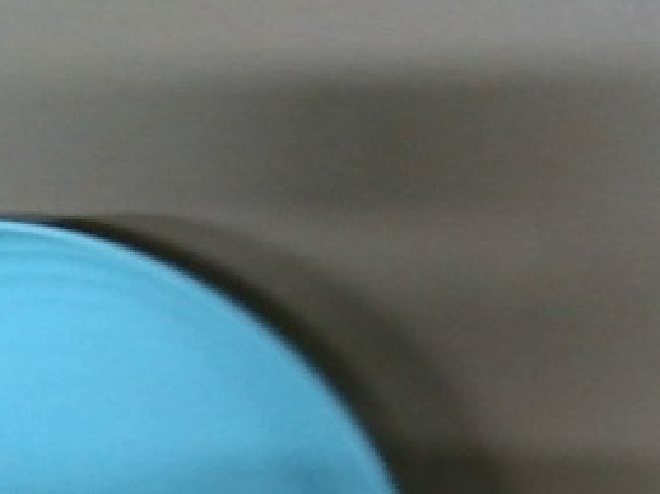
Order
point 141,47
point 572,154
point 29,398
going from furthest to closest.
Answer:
point 29,398
point 141,47
point 572,154

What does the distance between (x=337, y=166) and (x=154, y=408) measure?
80 mm

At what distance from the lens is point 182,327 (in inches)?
10.02

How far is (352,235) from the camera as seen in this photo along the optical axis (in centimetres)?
24.1

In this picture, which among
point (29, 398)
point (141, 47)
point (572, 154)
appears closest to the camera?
point (572, 154)

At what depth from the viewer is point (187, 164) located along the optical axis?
0.249 m

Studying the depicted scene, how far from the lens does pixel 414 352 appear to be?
0.243m

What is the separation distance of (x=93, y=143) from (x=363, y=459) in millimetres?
100

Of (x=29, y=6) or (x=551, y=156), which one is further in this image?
(x=29, y=6)

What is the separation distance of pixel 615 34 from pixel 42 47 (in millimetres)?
133

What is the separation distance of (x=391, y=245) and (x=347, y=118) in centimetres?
3.1

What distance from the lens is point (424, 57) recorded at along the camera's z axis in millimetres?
226

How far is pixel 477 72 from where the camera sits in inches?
8.80

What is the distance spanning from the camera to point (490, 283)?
0.234 meters

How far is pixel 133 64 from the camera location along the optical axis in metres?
0.246

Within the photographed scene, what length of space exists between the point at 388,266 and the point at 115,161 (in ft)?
0.231

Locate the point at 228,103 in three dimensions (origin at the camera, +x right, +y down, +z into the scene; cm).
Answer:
(-2.3, -3.3, 24.2)

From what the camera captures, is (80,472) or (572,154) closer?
(572,154)

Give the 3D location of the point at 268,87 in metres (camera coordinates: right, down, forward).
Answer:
(-0.013, -0.036, 0.238)

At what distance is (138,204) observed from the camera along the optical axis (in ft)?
0.836

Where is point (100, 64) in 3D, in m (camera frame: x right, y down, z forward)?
(-0.052, -0.042, 0.249)

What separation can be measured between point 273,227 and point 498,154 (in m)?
0.058
